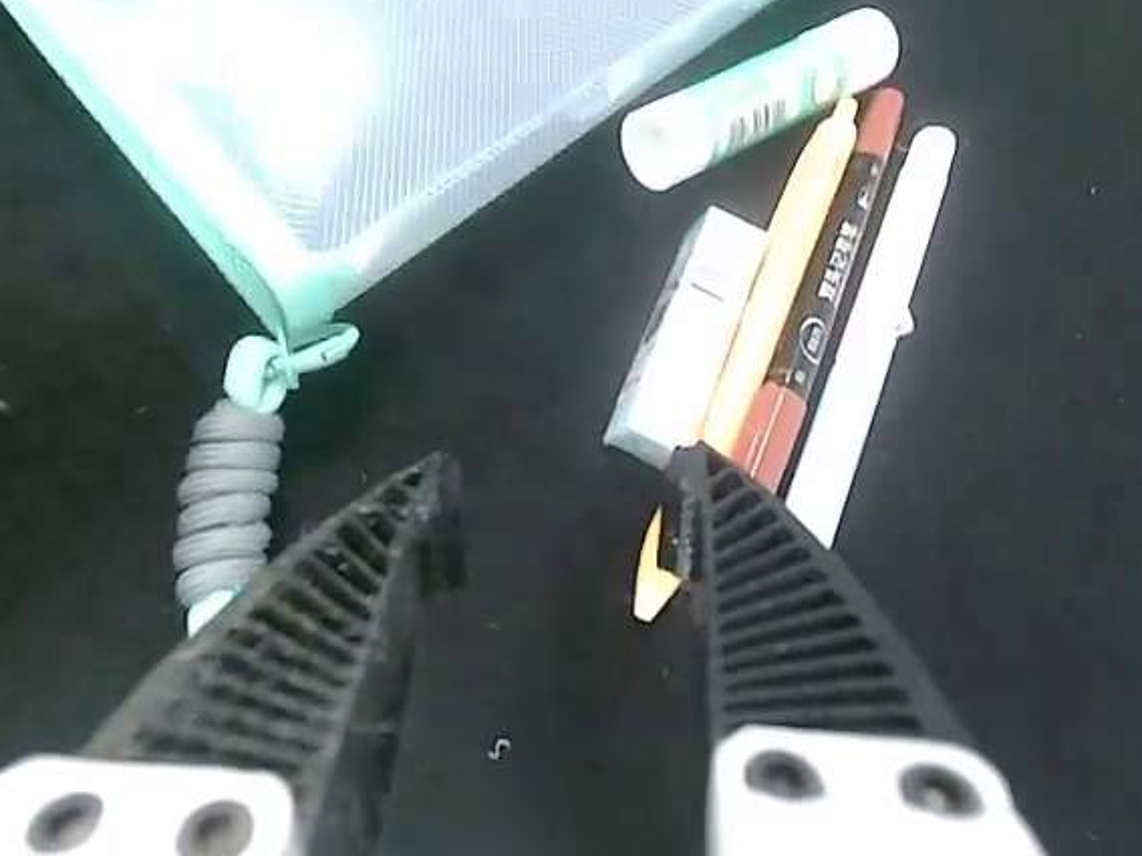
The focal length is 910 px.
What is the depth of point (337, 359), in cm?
17.7
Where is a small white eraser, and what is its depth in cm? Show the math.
Location: (685, 335)
Edge pixels: (639, 458), (739, 218)
Size in pixels = sqrt((739 - 639)**2 + (458 - 218)**2) = 260 px
Physical size ~ 5.9 cm
Distance = focal length * physical size / size in pixels = 910 * 5.9 / 260 = 20.6 cm
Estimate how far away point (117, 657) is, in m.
0.161
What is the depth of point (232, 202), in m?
0.161
